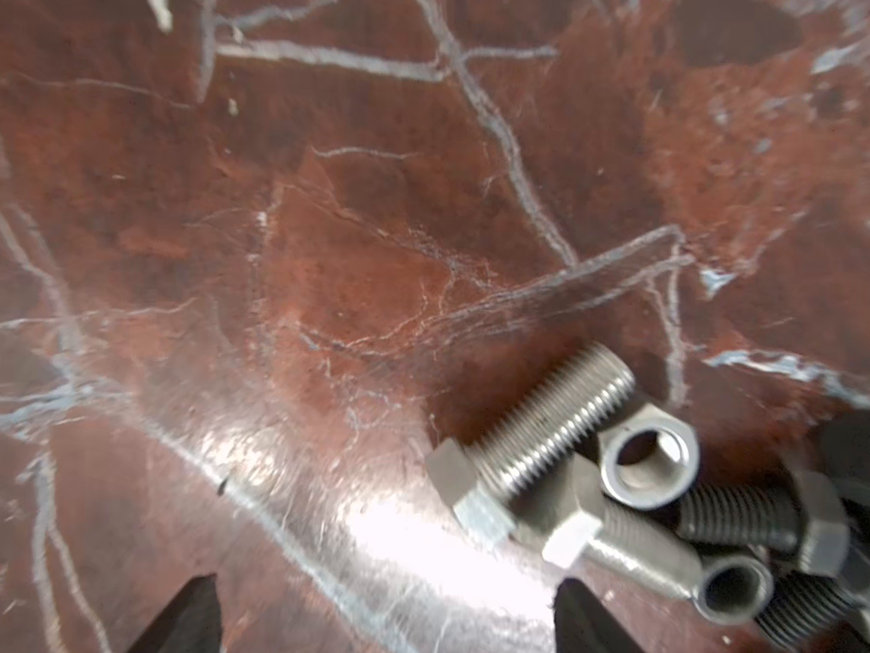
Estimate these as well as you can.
### Is the tool tip left of the silver nut at (647, 483)?
Yes

### how much further forward from the gripper tips to the silver nut at (647, 483)
3.3 centimeters

